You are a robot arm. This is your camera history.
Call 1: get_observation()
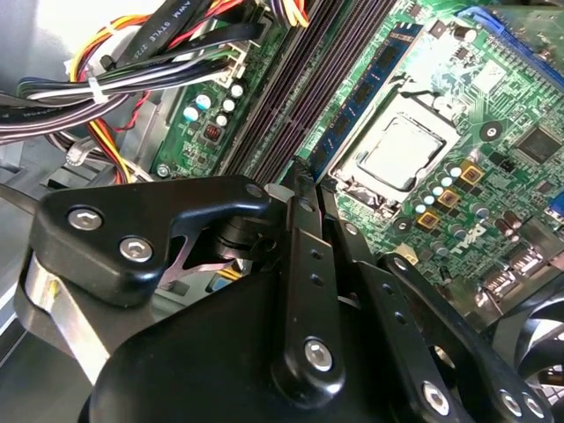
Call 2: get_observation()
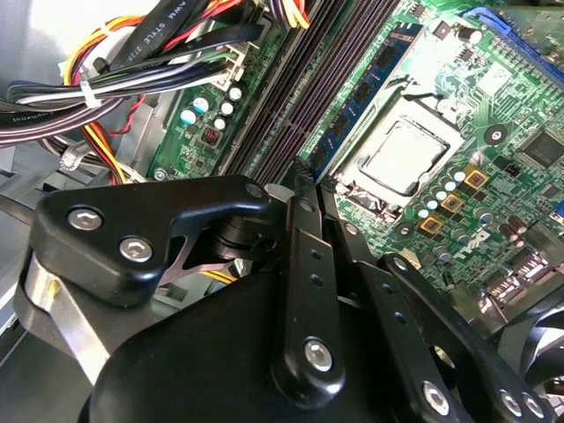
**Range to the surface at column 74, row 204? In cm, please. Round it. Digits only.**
7

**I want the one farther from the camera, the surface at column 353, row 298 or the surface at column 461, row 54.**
surface at column 461, row 54

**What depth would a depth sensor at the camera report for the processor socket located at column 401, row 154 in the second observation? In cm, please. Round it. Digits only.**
19

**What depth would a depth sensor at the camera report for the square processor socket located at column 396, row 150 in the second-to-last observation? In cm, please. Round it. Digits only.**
19

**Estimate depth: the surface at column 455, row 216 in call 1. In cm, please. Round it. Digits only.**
22

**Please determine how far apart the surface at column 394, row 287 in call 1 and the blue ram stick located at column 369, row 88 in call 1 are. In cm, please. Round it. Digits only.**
10

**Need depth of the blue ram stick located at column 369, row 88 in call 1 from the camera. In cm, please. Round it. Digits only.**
16

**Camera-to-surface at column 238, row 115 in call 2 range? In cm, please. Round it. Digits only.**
18

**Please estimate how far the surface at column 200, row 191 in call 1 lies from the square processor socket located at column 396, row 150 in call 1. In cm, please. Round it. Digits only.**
13

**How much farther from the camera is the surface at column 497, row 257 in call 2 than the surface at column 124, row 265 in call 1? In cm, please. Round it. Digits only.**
17

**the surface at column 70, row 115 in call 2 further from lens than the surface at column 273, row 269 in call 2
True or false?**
True.

